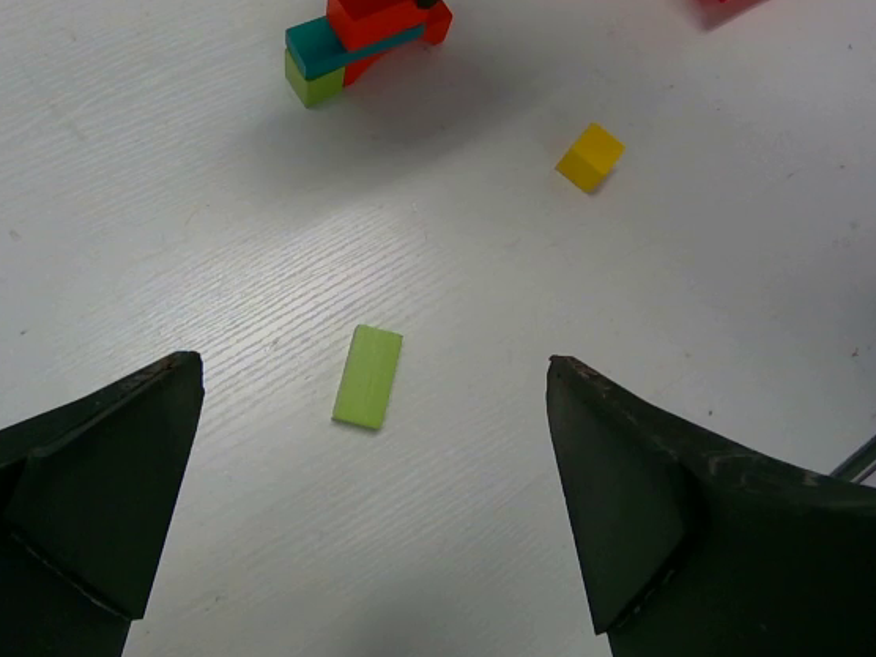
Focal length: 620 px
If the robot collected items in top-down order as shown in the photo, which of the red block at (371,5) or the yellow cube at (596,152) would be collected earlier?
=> The red block
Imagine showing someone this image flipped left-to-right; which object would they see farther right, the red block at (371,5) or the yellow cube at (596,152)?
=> The red block
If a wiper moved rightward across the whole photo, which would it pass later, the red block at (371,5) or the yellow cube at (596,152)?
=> The yellow cube
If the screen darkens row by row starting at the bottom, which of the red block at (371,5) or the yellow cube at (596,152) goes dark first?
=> The yellow cube
